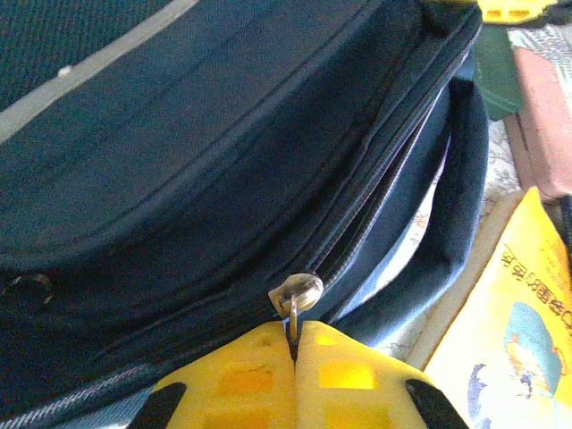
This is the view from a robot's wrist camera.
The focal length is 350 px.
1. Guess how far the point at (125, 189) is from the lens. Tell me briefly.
Around 0.12 meters.
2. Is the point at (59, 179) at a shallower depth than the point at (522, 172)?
yes
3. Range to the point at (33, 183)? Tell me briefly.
About 0.11 meters.
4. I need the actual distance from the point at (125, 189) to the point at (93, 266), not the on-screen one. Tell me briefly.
About 0.03 meters, straight-line.
